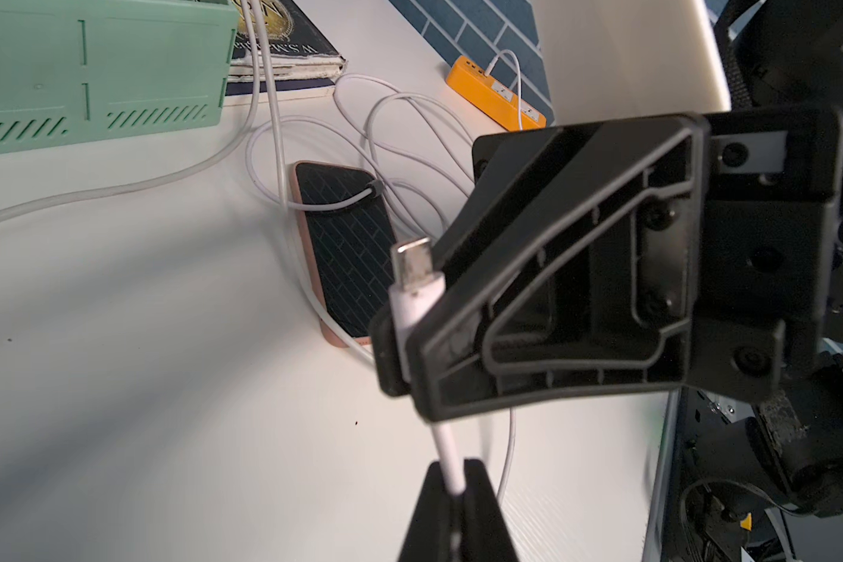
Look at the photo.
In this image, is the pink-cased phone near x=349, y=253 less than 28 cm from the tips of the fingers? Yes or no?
Yes

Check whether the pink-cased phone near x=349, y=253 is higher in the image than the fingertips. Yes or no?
Yes

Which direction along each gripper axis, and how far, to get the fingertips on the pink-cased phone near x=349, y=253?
7.5 cm to the left; 4.9 cm down; 18.1 cm forward

